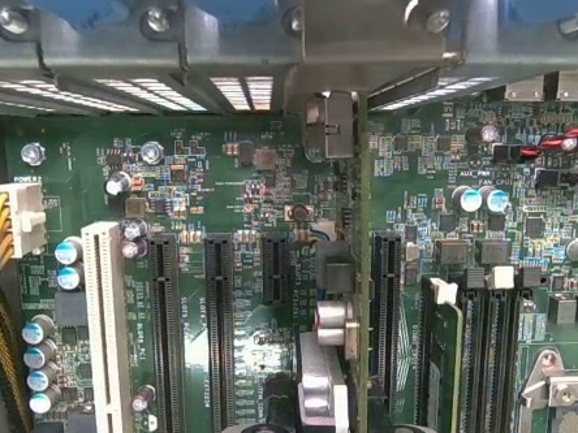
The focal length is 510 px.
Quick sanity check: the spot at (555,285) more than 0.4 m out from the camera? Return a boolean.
False
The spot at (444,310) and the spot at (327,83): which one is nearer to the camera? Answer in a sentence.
The spot at (327,83) is nearer.
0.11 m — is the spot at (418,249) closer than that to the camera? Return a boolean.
False
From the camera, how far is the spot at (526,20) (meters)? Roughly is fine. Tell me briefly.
Close to 0.07 m.
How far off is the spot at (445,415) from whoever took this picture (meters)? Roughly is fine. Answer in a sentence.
The depth is 0.18 m.
